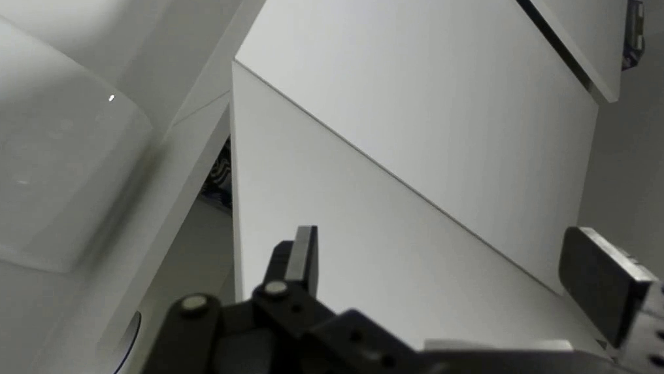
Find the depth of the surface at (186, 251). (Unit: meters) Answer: Looks like 0.741 meters.
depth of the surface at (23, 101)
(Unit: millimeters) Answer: 521 millimeters from the camera.
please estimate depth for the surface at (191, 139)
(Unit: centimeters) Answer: 56.1 centimeters.
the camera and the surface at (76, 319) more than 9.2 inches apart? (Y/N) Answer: Y.
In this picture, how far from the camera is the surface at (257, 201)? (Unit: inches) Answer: It's about 11.2 inches away.
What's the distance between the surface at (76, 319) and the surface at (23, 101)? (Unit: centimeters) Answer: About 26.1 centimeters.
